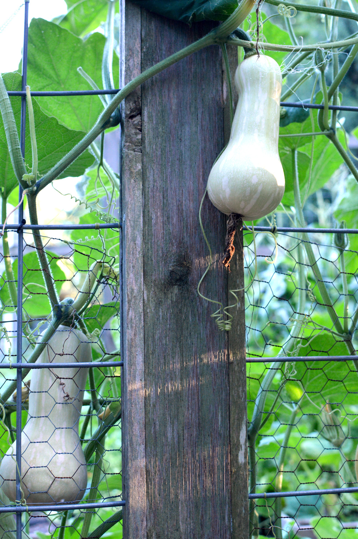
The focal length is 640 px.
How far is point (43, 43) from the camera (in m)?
1.01
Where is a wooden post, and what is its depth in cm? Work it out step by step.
Position in the image: (170, 295)
Edge pixels: (166, 20), (177, 537)
Size in the image = √((177 − 166)² + (537 − 20)²) = 517 px
Real size ≈ 62.5 cm
Depth = focal length × real size / size in the image = 640 × 62.5 / 517 = 77.4 cm
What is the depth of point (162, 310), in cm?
76.6
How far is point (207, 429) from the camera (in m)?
0.76
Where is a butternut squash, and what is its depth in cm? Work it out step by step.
Position in the image: (251, 145)
Edge pixels: (242, 219), (262, 54)
Size in the image = √((262 − 242)² + (219 − 54)²) = 166 px
Real size ≈ 19.5 cm
Depth = focal length × real size / size in the image = 640 × 19.5 / 166 = 75.2 cm
